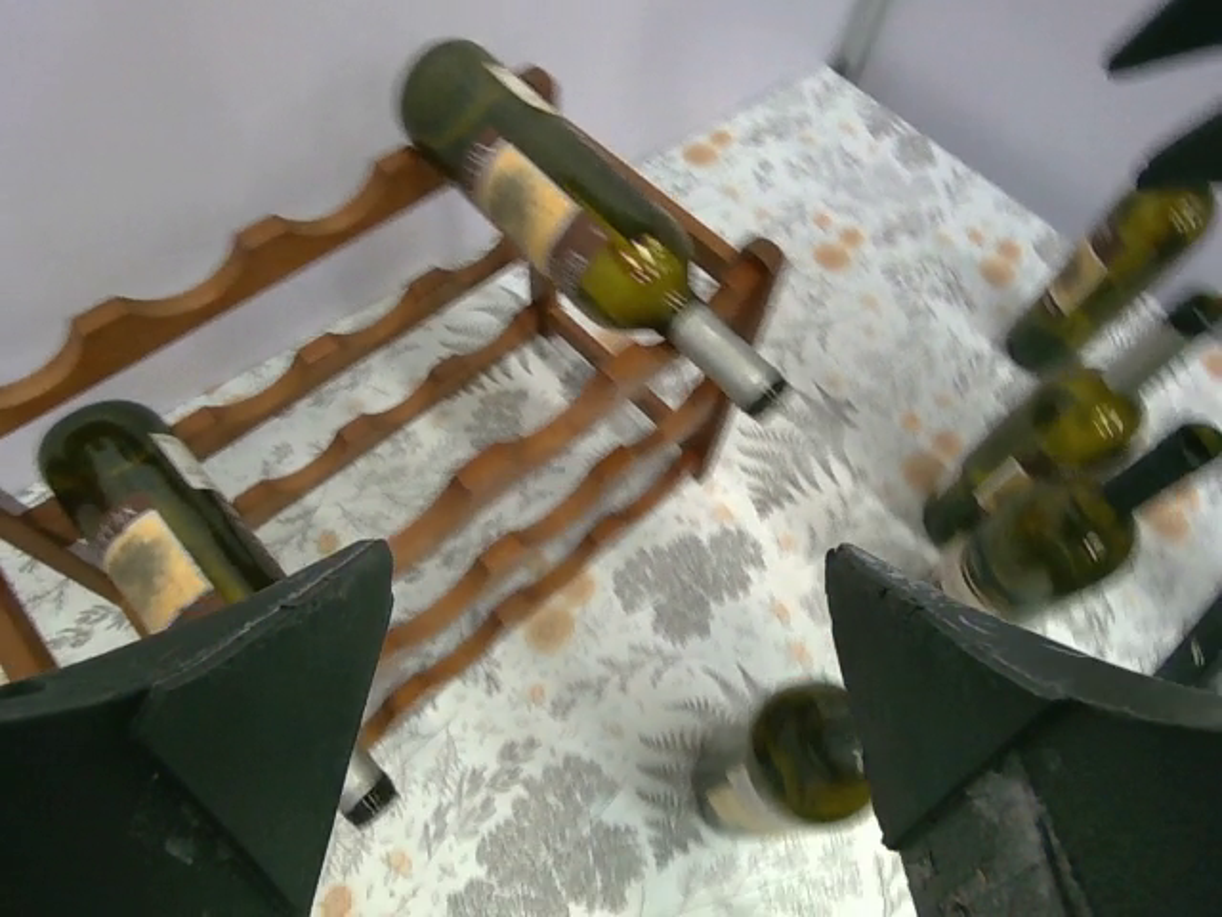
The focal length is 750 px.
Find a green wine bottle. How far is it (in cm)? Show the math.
Pixel: (1152, 228)
Edges: (1082, 241), (1134, 297)
Apparent size = √((1134 − 1082)² + (297 − 241)²) = 76 px
Actual size ≈ 6.4 cm
Distance from the camera = focal length × actual size / apparent size = 750 × 6.4 / 76 = 63.2 cm
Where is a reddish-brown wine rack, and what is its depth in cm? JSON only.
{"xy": [111, 335], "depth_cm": 39.5}
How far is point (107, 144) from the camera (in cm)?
47.0
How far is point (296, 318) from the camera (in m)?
0.688
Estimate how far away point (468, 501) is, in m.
0.362
